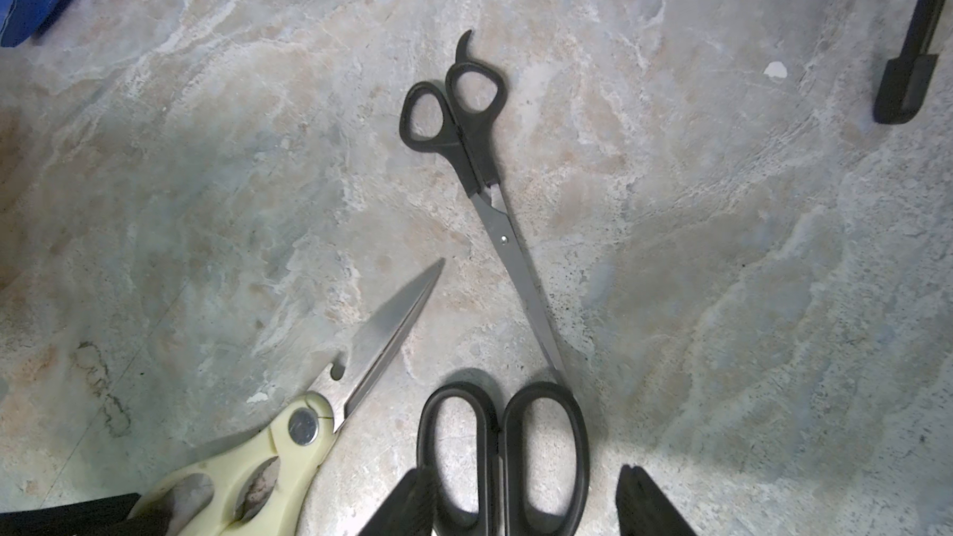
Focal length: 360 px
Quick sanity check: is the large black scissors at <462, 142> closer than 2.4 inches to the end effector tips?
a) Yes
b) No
b
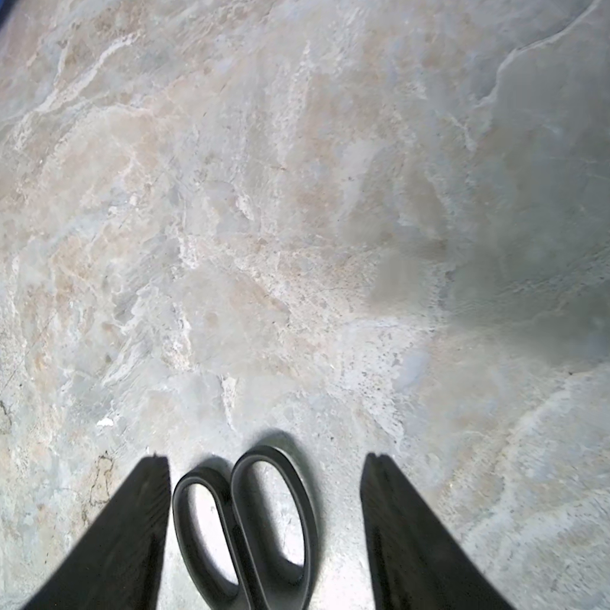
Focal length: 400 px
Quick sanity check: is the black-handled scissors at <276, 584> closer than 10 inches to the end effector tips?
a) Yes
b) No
a
